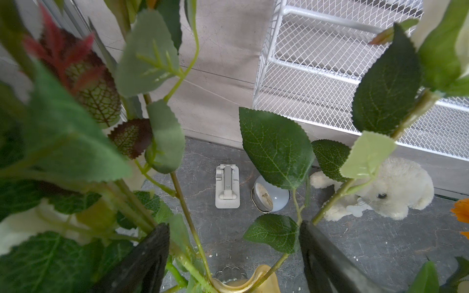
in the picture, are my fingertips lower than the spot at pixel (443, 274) No
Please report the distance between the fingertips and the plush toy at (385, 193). About 357 millimetres
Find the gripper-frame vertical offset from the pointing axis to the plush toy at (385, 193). Down 134 millimetres
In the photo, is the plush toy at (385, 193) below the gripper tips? No
